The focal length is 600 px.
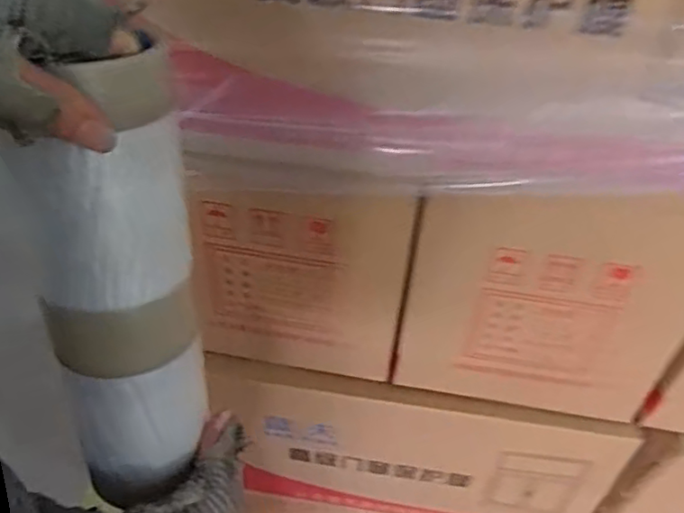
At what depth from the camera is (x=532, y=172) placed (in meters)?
0.496

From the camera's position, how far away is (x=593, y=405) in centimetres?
70.5

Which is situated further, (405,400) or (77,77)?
(405,400)

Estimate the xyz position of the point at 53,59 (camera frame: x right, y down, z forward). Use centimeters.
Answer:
(-12.0, -8.2, 25.2)

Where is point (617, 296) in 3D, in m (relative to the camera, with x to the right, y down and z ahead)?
(0.273, 0.039, 0.594)

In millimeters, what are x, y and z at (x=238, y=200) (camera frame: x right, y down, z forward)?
(-101, -55, 589)

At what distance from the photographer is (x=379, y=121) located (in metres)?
0.491

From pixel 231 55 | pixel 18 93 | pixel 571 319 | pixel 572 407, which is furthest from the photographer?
pixel 572 407

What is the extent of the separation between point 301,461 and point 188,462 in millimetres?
481

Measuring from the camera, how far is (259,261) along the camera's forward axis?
648mm

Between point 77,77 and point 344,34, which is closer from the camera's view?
point 77,77

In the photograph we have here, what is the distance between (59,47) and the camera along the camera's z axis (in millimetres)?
248

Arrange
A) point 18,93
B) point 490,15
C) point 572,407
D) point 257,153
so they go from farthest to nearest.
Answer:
point 572,407, point 257,153, point 490,15, point 18,93

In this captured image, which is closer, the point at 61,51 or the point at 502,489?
the point at 61,51

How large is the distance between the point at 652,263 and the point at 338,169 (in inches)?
12.03

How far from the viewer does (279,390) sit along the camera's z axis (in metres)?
0.775

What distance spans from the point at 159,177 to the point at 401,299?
1.267ft

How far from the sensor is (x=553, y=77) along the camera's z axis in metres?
0.443

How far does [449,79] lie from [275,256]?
0.271m

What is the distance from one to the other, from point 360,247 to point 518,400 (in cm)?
29.5

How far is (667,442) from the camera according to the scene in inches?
28.61

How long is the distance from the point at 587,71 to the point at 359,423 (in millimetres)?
518

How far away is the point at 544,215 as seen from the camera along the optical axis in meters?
0.531
